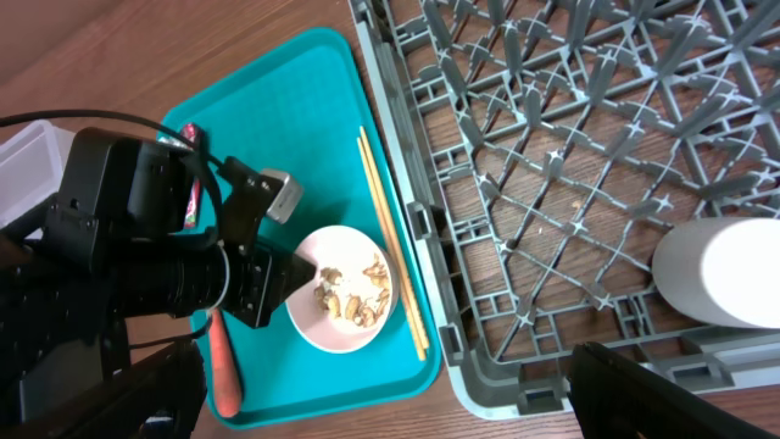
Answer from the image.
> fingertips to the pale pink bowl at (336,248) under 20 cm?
No.
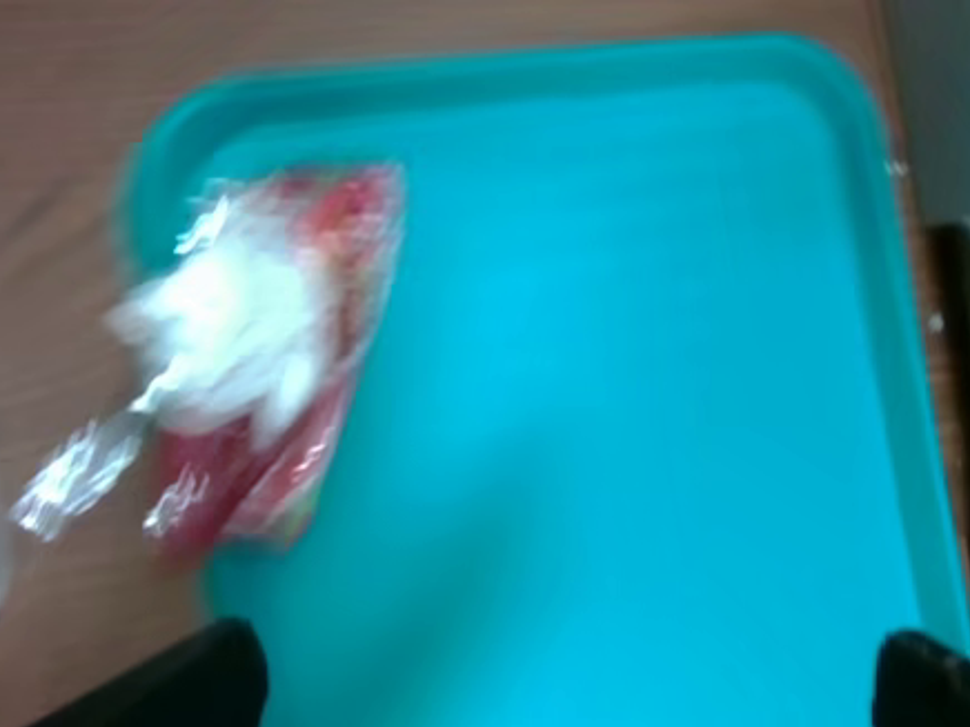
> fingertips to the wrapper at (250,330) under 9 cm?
No.
